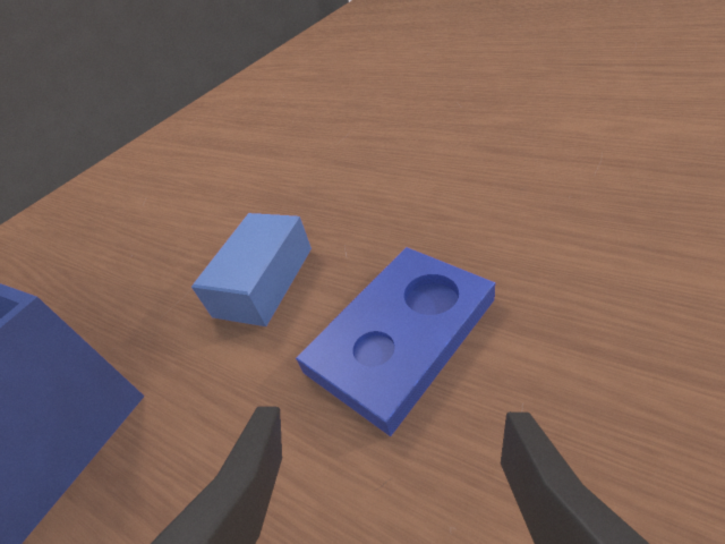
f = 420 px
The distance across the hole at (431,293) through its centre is 2.7 cm.
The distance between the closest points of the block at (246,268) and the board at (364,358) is 3.8 cm.
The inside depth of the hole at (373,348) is 0.3 cm.
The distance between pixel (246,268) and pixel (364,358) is 8.1 cm.
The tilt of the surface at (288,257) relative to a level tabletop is 90 deg.
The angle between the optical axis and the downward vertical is 46 deg.
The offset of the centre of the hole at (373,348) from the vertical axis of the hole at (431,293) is 4.1 cm.
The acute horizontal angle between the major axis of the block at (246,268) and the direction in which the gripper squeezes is 73 deg.
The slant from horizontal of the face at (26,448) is 90 deg.
